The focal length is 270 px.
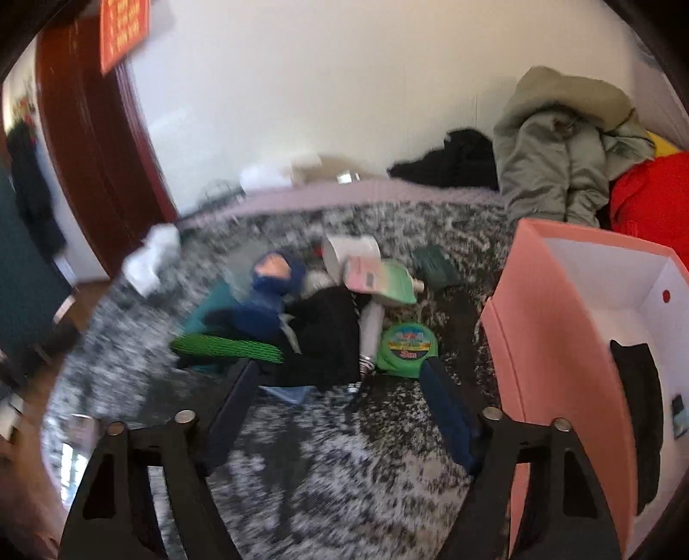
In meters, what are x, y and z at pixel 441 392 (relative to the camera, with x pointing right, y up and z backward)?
(0.038, -0.037, -0.087)

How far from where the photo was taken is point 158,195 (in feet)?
2.524

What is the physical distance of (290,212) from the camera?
0.513 metres

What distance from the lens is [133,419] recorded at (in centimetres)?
21.7

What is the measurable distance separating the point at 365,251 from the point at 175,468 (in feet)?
0.982

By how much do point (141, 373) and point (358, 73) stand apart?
2.421 feet

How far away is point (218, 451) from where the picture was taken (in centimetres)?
6.4

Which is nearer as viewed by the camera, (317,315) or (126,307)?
(317,315)

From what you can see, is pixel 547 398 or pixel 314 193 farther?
pixel 314 193

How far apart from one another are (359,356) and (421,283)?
116 millimetres

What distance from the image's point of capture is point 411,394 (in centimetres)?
22.3

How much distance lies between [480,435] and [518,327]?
16.6 centimetres

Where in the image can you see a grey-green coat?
(564, 142)

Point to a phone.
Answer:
(76, 448)

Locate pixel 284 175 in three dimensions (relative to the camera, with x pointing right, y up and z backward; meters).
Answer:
(-0.134, 0.288, -0.600)

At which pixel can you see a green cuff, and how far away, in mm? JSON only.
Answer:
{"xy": [230, 348], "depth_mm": 209}

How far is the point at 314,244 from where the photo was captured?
41.5cm

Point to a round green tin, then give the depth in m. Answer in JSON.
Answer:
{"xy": [408, 343], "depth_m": 0.246}

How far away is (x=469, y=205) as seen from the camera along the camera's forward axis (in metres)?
0.454

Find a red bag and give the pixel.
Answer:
[650, 194]

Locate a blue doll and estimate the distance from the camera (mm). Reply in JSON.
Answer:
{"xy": [276, 276], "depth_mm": 258}

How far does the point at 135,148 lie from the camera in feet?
2.136

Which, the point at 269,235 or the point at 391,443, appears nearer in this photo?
the point at 391,443
